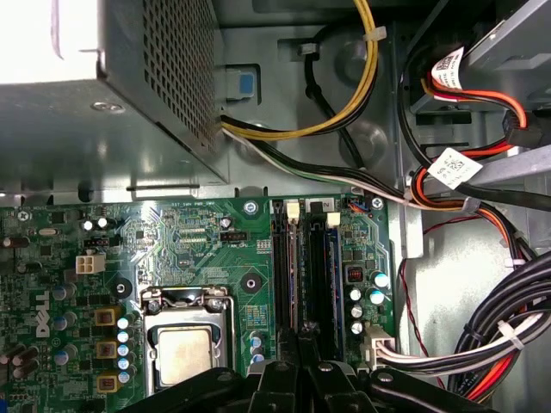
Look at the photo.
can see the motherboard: Yes
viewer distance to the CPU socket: 189mm
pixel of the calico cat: Calico cat not visible
